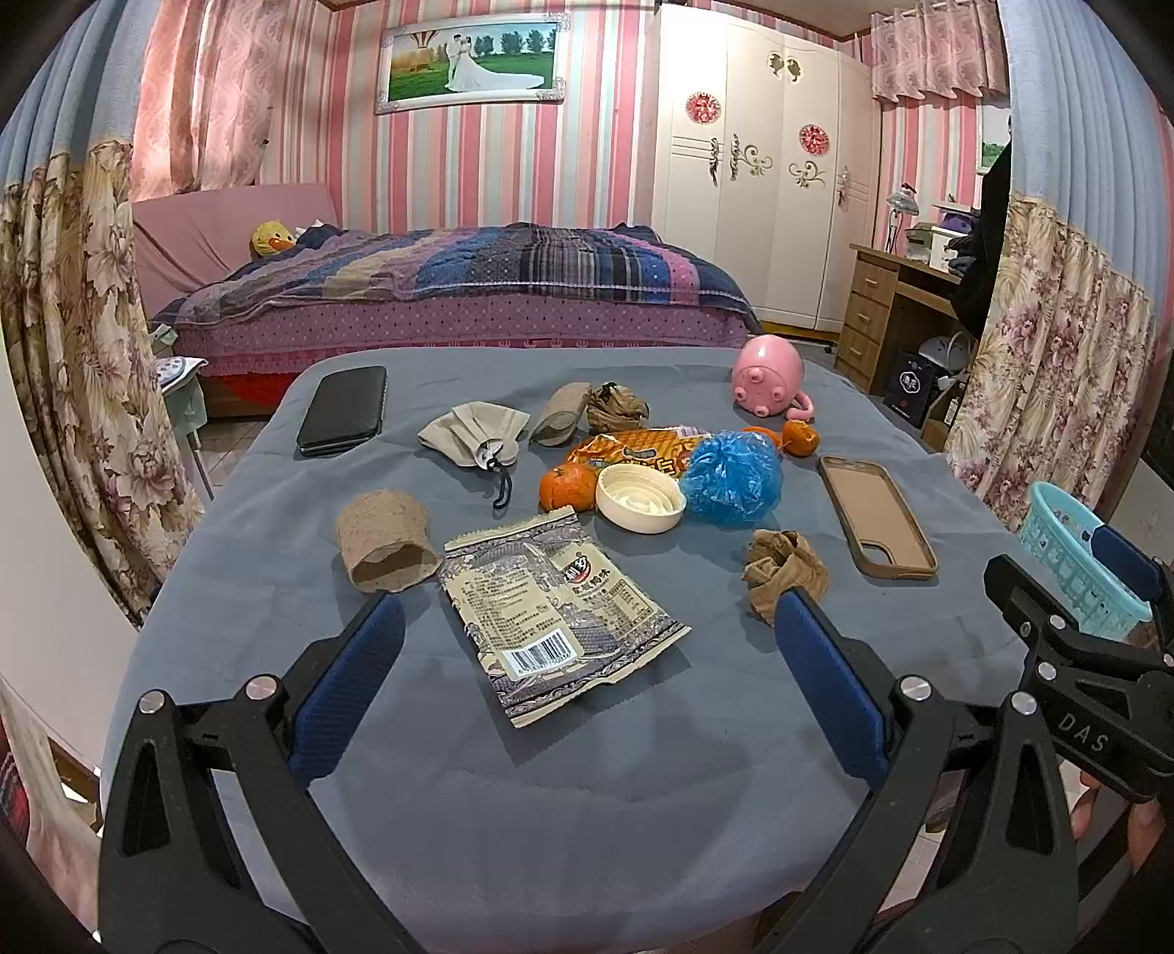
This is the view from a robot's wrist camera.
Would the barcode need a longer hook than the tangerine seen at (569,487) to pull it in to the camera? Answer: no
To touch the barcode and then the crumpled brown paper wad, should the gripper travel to the left or right? Answer: right
For the quickest grab of the crumpled brown paper wad, should the gripper parked at the left or right edge of the picture be used? Answer: right
With two side-by-side cameras at this spot, which would have the bigger pixel offset between views: the white plastic lid or the barcode? Answer: the barcode
